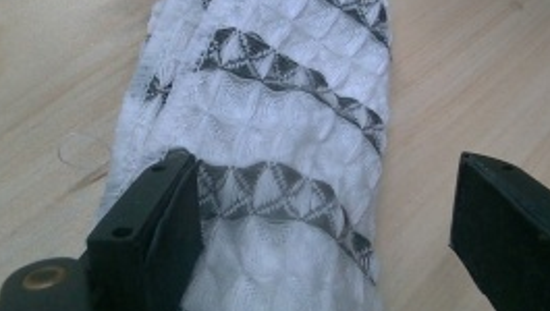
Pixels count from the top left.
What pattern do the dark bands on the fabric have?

They have a geometric pattern of triangles and crisscrossing lines.

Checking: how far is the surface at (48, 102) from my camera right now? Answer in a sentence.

The depth is 13.9 cm.

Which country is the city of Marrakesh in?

Marrakesh is in Morocco.

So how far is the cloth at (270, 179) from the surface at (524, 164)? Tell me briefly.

About 10.4 cm, straight-line.

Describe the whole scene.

A folded white cloth with dark decorative bands lies on a light wooden surface. The black fingers of a gripper reach in from the lower left and the right, with the cloth between them.

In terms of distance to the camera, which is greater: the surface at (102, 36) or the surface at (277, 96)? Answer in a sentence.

My answer is the surface at (102, 36).

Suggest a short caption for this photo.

Folded cloth between gripper fingers

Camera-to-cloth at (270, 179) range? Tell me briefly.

Roughly 10.5 cm.

